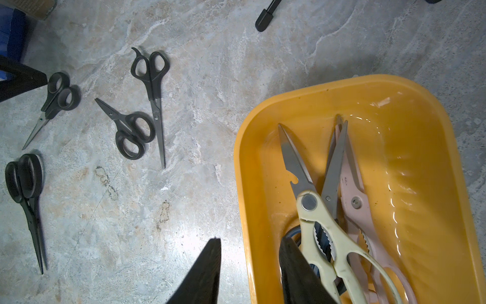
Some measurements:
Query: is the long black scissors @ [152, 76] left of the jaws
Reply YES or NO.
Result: YES
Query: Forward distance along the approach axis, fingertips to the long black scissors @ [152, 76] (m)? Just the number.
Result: 0.195
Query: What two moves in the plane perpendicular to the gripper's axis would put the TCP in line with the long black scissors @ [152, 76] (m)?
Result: left: 0.136, up: 0.067
